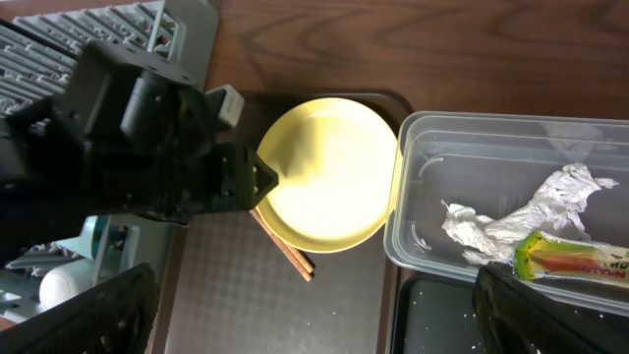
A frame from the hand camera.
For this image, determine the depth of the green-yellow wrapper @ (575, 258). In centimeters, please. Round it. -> Approx. 27 cm
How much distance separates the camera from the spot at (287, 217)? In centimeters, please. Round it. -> Approx. 40 cm
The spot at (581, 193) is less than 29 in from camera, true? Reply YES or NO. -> YES
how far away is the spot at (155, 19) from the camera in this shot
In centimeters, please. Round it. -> Approx. 44 cm
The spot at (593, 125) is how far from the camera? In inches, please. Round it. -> Approx. 10 in
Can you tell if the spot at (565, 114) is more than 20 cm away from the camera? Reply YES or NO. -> YES
